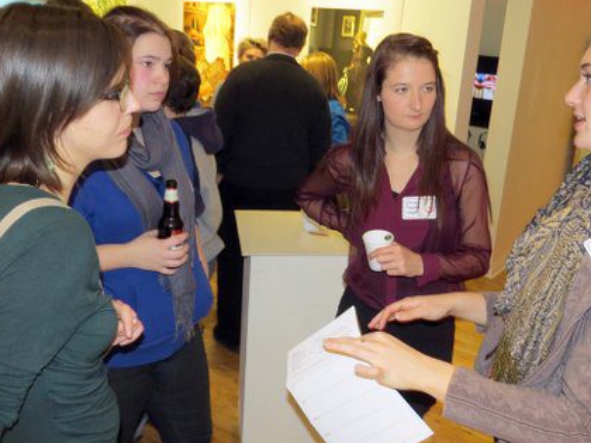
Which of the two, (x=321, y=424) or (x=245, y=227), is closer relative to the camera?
(x=321, y=424)

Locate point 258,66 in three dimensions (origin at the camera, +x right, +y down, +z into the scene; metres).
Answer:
(-0.22, -0.92, 3.20)

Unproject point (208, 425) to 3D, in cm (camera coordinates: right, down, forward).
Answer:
(-28, 67, 184)

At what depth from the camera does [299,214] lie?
2708 mm

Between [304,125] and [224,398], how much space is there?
1.62m

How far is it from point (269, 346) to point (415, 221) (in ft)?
3.03

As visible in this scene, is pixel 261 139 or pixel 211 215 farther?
pixel 261 139

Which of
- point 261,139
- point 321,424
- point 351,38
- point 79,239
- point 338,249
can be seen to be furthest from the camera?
point 351,38

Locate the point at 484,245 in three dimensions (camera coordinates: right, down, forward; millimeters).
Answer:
(606, 77, 1689)

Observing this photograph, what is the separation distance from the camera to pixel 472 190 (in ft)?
5.53

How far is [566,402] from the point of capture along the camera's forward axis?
84cm

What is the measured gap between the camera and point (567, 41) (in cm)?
501

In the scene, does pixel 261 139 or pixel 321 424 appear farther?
pixel 261 139

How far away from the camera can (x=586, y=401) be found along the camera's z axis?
0.83m

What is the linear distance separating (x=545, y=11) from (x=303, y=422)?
12.8ft

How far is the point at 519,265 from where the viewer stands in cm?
116

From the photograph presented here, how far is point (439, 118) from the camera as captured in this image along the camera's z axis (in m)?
1.74

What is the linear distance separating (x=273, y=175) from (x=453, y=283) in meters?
1.75

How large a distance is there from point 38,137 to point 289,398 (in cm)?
180

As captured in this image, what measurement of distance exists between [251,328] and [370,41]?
9.45 feet

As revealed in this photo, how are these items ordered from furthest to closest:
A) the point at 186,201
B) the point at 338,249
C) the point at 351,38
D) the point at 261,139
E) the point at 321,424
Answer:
the point at 351,38 > the point at 261,139 > the point at 338,249 > the point at 186,201 > the point at 321,424

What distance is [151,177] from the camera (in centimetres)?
155

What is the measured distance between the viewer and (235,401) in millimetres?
2913
